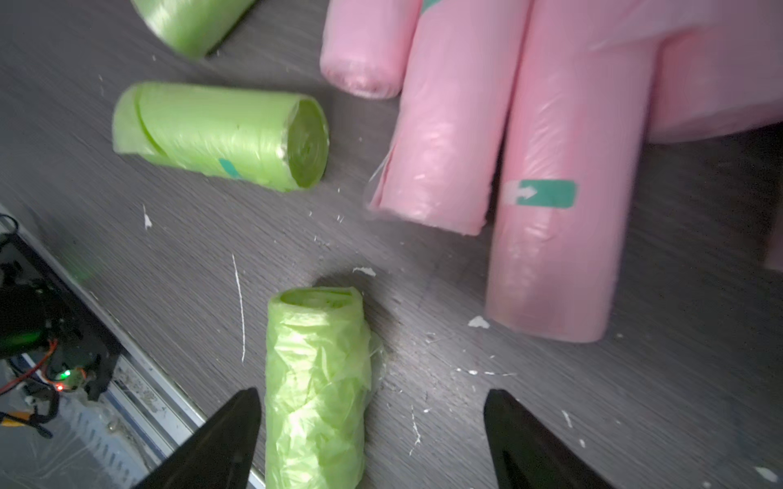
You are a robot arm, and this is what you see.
What's the approach-axis offset to the crinkled green roll from the fingertips? Use centimetres. 3.5 cm
Give the lateral move that would center the gripper on the crinkled green roll. Use centimetres. 3.3 cm left
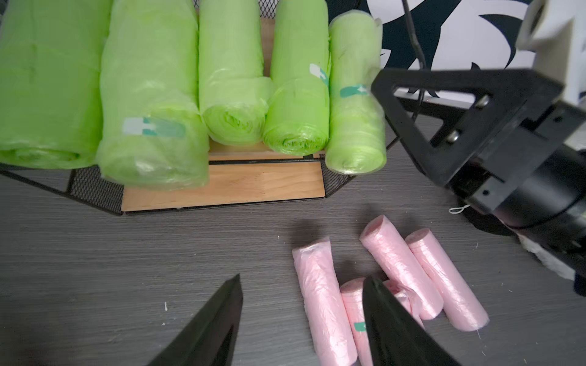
What's the approach-axis offset to the pink rolls at <409, 272> from the fingertips? Use centimetres. 14.4 cm
Give the lateral move that would center the gripper on the pink rolls at <409, 272>. Use centimetres. 16.1 cm right
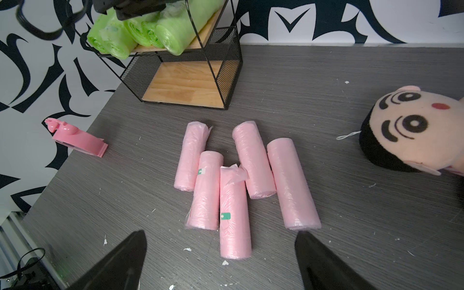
What's the approach-axis offset to the plush doll from the fingertips? Use centimetres. 12.6 cm
Give the lateral move that would center the gripper on the plush doll. Use centimetres. 23.4 cm right
